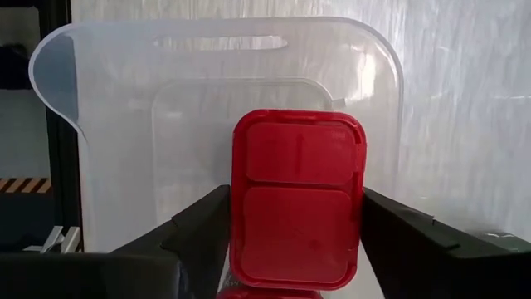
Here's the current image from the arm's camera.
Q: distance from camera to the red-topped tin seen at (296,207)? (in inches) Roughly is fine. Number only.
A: 4
